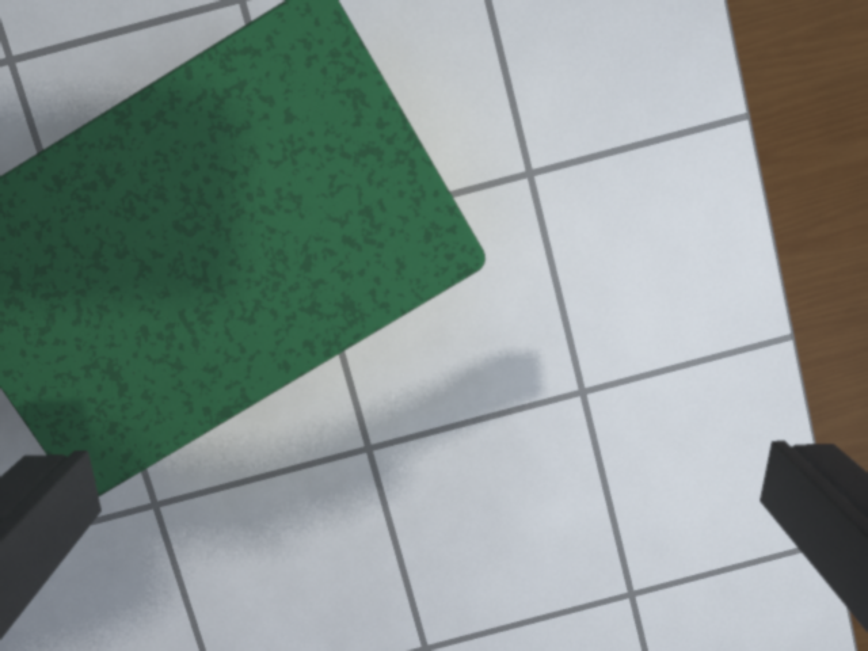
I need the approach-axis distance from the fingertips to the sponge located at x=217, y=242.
0.032 meters
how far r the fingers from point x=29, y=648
0.128 meters
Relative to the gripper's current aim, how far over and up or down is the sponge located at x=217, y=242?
Left 0.036 meters, up 0.026 meters
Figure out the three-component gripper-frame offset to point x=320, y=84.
Left 0.018 meters, up 0.051 meters, forward 0.039 meters
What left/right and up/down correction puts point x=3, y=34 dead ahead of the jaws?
Left 0.092 meters, up 0.062 meters
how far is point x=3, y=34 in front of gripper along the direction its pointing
0.075 meters
